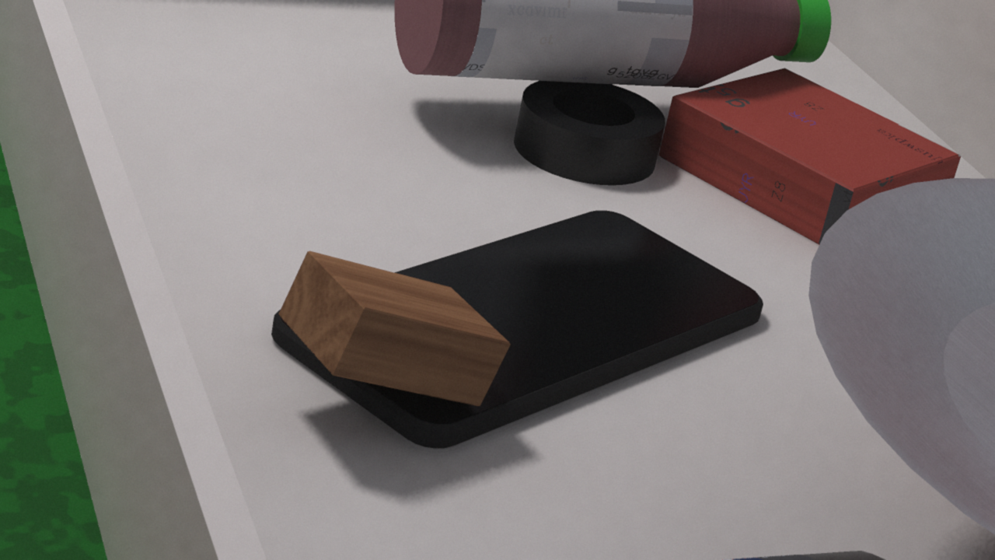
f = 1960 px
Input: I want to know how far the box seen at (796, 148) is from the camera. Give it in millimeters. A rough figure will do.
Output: In camera coordinates, the box seen at (796, 148) has a depth of 726 mm.
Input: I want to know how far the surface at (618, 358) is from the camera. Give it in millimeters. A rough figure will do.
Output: In camera coordinates, the surface at (618, 358) has a depth of 604 mm.
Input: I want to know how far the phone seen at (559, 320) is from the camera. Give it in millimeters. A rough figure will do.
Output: In camera coordinates, the phone seen at (559, 320) has a depth of 618 mm.
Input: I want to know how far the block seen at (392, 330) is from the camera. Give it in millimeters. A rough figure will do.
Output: In camera coordinates, the block seen at (392, 330) has a depth of 533 mm.
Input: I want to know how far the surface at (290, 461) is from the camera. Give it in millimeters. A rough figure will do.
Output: In camera coordinates, the surface at (290, 461) has a depth of 539 mm.
